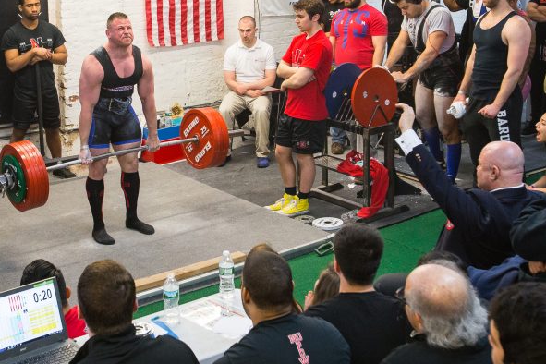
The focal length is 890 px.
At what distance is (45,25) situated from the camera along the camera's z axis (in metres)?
7.54

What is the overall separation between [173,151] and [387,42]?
7.60 ft

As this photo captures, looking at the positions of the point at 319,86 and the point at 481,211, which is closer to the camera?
the point at 481,211

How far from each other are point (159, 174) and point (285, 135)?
1.57 m

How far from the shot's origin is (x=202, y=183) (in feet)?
24.7

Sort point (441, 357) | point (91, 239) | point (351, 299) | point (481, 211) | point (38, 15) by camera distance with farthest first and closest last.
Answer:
point (38, 15) → point (91, 239) → point (481, 211) → point (351, 299) → point (441, 357)

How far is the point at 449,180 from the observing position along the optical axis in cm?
415

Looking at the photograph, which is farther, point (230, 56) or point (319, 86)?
point (230, 56)

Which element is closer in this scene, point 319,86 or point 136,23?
point 319,86

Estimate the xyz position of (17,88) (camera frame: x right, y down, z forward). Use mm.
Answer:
(-2206, -807, 7495)

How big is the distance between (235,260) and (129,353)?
292 cm

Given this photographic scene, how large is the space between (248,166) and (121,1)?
1954 mm

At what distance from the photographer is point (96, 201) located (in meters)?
6.17

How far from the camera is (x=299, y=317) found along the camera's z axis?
2.93 metres

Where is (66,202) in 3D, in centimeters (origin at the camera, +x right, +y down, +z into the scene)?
(-165, 17, 701)

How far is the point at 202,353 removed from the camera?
11.4 ft

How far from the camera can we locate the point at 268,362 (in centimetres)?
276

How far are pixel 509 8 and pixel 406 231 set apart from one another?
68.2 inches

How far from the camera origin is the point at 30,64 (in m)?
7.43

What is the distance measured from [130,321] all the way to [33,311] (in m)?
0.84

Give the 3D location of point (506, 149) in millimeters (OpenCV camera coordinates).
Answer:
(1092, -156, 4251)

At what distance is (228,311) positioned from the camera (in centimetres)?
385

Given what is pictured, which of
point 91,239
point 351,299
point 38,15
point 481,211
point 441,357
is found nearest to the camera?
point 441,357
